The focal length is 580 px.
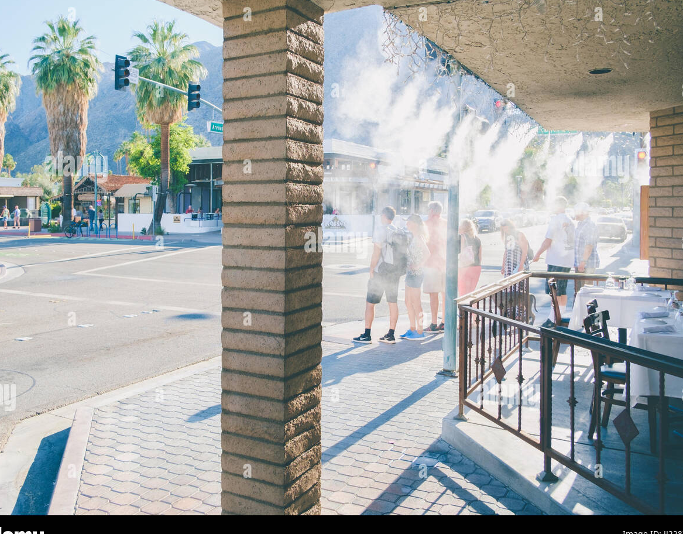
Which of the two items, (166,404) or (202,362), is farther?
(202,362)

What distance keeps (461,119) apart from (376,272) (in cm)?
265

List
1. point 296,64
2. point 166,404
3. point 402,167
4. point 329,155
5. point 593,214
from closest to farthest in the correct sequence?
1. point 296,64
2. point 166,404
3. point 329,155
4. point 402,167
5. point 593,214

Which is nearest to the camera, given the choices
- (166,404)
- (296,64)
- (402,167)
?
(296,64)

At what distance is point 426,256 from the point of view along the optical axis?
360 inches

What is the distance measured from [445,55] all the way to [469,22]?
3.16 ft

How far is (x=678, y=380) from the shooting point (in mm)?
4288

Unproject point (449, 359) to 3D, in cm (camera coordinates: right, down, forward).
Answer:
(128, 109, 692)

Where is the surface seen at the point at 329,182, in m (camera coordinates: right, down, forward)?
(-0.85, -6.14, 42.41)

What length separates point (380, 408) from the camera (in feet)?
18.9

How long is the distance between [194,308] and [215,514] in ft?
28.3

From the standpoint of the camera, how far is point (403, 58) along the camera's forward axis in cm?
509

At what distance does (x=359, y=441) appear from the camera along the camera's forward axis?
194 inches

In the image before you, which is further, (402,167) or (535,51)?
(402,167)

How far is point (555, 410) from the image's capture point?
5484 millimetres

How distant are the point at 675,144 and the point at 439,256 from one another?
3.54m

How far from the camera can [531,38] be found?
4.71 m

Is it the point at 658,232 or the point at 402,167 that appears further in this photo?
the point at 402,167

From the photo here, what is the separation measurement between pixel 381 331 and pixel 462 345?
4729 millimetres

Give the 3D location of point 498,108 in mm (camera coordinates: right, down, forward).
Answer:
(2058, -2078, 7666)

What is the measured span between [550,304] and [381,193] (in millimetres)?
37914

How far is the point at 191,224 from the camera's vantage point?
41.4 m

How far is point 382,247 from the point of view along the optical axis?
8.67m
